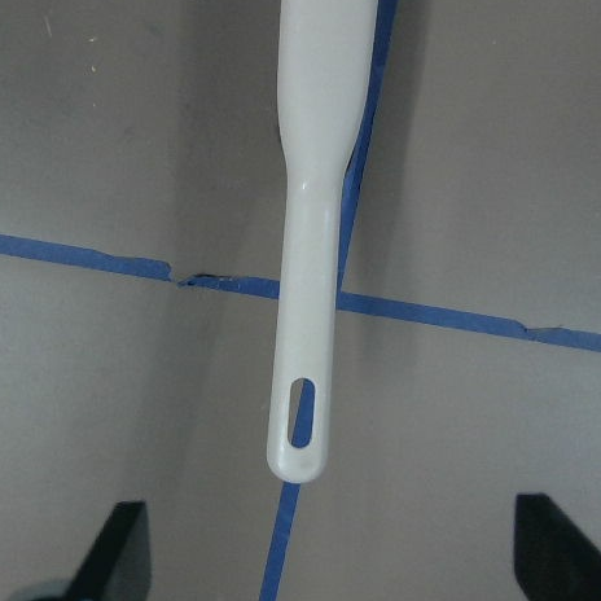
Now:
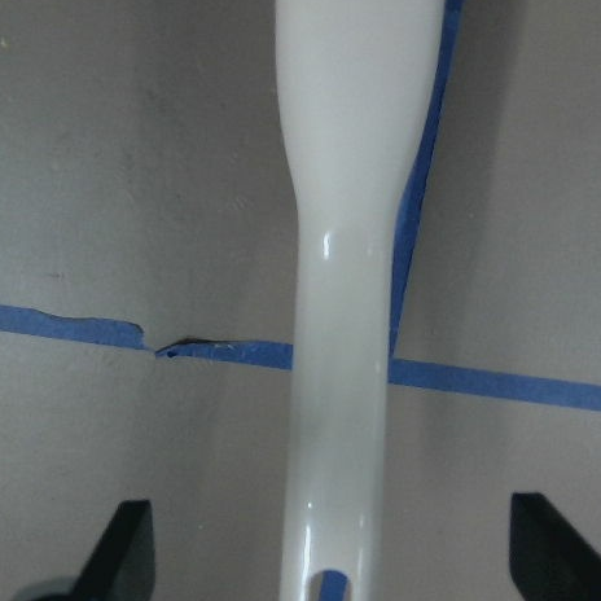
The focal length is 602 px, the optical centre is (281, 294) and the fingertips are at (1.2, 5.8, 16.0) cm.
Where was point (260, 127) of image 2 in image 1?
[259, 131]
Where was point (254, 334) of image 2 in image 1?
[247, 272]
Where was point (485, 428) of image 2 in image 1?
[402, 343]
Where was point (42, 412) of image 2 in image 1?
[95, 327]
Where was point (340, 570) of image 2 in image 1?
[310, 380]
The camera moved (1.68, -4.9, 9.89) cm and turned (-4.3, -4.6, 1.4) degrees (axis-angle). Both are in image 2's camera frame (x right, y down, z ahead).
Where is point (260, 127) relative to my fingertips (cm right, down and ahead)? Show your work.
In image 1: (259, 131)
Lens distortion: small
Without the rotation = (259, 131) rotated by (4.3, 4.6, -1.4) degrees = (303, 81)
Parallax in y = 81 − 127 = -46 px
Pixels from centre = 81 − 294 = -213 px
Depth = (focal length × move down − pixels from centre × move ahead) / parallax = (602 × (-4.9) − (-213) × 9.89) / (-46) = (-2949.8 − (-2106.57)) / (-46) = -843.23 / (-46) = 18.3 cm
Right of the camera = (x − centre x) × depth / focal length = (260 − 281) × 18.3 / 602 = -0.6 cm
Down from the camera = (y − centre y) × depth / focal length = (127 − 294) × 18.3 / 602 = -5.1 cm
Offset = (right, down, depth) − fingertips = (-0.6, -5.1, 18.3) − (1.2, 5.8, 16.0) = (-1.8, -10.9, 2.3) cm
Between the fingers? no
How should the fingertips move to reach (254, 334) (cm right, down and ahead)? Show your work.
In image 1: (247, 272)
Lens distortion: small
Without the rotation = (247, 272) rotated by (4.3, 4.6, -1.4) degrees = (294, 227)
Parallax in y = 227 − 334 = -107 px
Pixels from centre = 227 − 294 = -67 px
Depth = (focal length × move down − pixels from centre × move ahead) / parallax = (602 × (-4.9) − (-67) × 9.89) / (-107) = (-2949.8 − (-662.63)) / (-107) = -2287.17 / (-107) = 21.4 cm
Right of the camera = (x − centre x) × depth / focal length = (254 − 281) × 21.4 / 602 = -1.0 cm
Down from the camera = (y − centre y) × depth / focal length = (334 − 294) × 21.4 / 602 = 1.4 cm
Offset = (right, down, depth) − fingertips = (-1.0, 1.4, 21.4) − (1.2, 5.8, 16.0) = (-2.2, -4.4, 5.4) cm
Between the fingers? no
